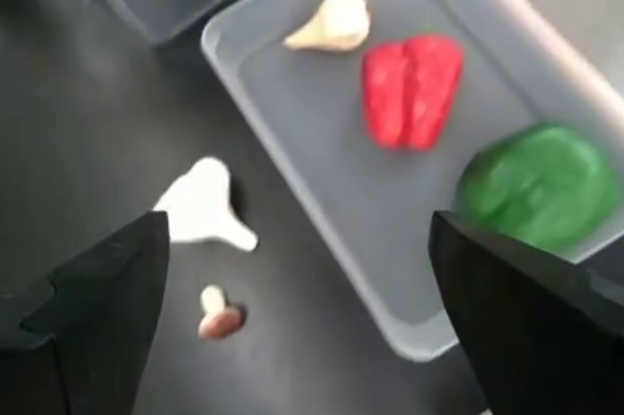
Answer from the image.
Which way would a fan aimed from the garlic near (332,24) at the green pepper near (539,187) push the air, left or right as seen by the camera?
Right
To drag a selection box from the center of the green pepper near (539,187) to the center of the garlic near (332,24) in top-origin pixel coordinates, would the y displacement be positive or negative?
Negative
For an arm entering from the right edge of the camera's view, which of the green pepper near (539,187) or the red pepper near (414,90) is first in line?
The green pepper
With y pointing up, when moving the mouse from the red pepper near (414,90) to the garlic near (332,24), is the vertical offset positive or negative?
Positive
Would panning the wrist camera slightly right bring the red pepper near (414,90) nearer the image centre?
Yes
